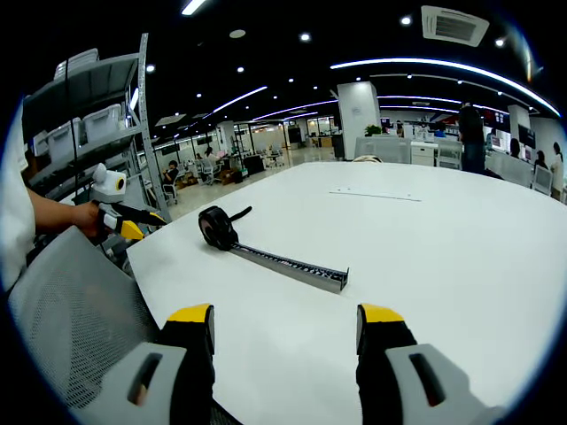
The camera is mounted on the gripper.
[INFO] extra camera distance point 237,175 compared to point 297,221: 413 cm
[INFO] point 395,354 depth value: 7 cm
[INFO] camera-nearest of point 345,354 and point 267,87: point 345,354
[INFO] point 330,306 distance from point 311,258: 10 cm
